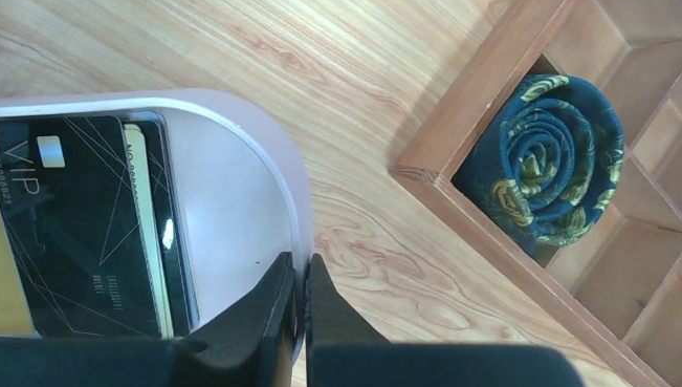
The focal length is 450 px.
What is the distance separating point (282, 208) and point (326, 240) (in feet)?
0.31

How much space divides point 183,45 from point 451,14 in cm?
15.0

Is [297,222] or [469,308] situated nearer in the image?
[297,222]

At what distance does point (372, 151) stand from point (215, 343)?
0.19m

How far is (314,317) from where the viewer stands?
0.293ft

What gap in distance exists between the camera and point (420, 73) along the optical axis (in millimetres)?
261

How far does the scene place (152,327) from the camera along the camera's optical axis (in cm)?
16.9

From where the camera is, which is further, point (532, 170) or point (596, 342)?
point (596, 342)

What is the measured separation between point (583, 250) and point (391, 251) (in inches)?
5.75

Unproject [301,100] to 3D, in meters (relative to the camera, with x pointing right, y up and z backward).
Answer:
(-0.021, 0.049, -0.238)

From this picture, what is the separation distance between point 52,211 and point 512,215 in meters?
0.19

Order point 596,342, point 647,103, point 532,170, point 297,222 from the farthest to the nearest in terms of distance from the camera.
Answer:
point 596,342 > point 647,103 > point 532,170 > point 297,222

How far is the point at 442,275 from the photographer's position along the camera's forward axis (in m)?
0.28

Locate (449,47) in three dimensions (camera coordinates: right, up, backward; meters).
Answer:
(0.063, 0.084, -0.265)

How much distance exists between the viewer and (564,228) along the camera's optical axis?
0.807 ft

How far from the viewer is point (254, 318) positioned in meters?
0.09

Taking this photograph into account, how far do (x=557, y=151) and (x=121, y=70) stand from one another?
0.23 metres

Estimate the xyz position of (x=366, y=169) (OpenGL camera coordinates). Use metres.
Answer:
(0.014, 0.014, -0.257)

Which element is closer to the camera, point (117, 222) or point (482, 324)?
point (117, 222)

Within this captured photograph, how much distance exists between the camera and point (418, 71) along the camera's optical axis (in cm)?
26.0

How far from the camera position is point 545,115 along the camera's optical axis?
23.9cm

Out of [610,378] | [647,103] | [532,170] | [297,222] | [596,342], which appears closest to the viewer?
[297,222]

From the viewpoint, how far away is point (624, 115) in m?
0.28
